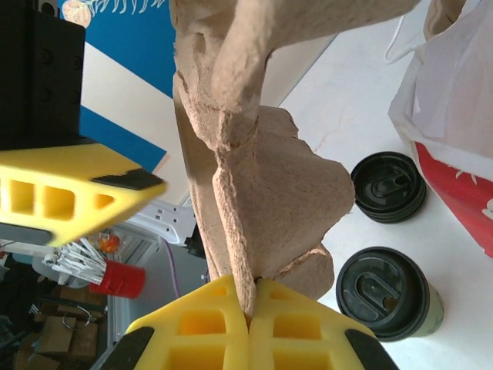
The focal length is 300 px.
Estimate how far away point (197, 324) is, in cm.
7.2
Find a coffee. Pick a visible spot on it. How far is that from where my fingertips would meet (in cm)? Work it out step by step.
Where the fingertips would meet: at (249, 293), depth ≈ 9.4 cm
Coffee: at (389, 293), depth ≈ 27.7 cm
Forward = object depth - fingertip depth = 27.7 - 9.4 = 18.3 cm
Right of the fingertips ≈ 13.2 cm
Down from the fingertips ≈ 6.6 cm
Straight-line distance = √(forward² + right² + down²) = √(18.3² + 13.2² + 6.6²) = 23.5 cm
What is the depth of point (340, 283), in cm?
31.7
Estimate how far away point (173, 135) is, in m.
0.769
